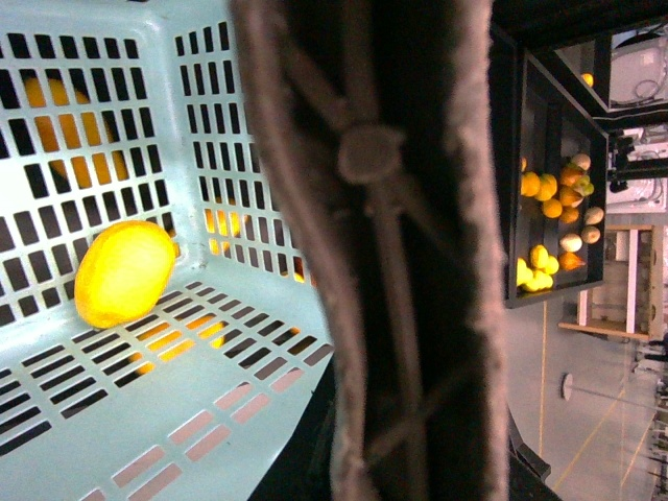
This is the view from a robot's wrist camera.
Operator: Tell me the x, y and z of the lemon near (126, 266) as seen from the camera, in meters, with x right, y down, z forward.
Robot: (-0.145, 0.007, 0.290)
